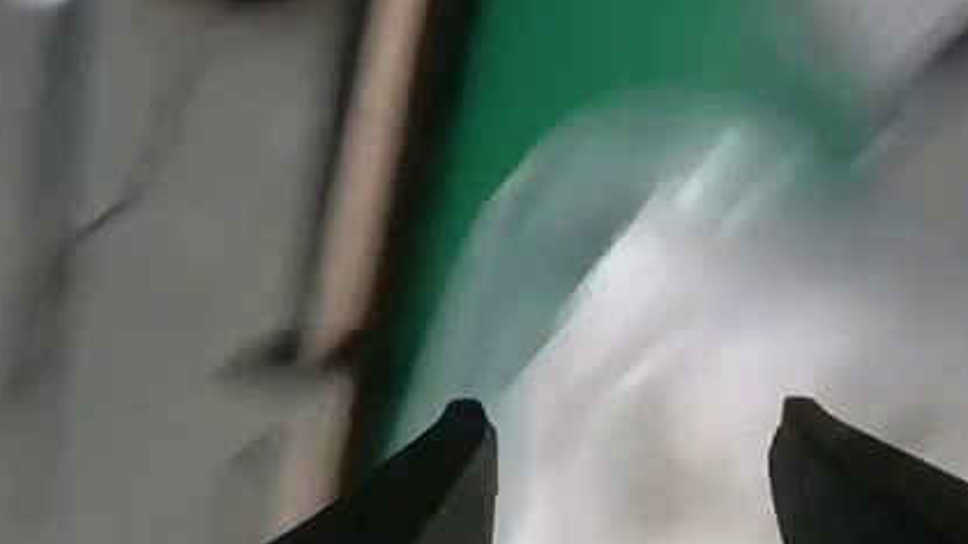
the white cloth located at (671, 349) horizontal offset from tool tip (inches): right: 1.3
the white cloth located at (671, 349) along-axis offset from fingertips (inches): 7.1
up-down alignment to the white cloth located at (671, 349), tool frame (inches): down: 2.4
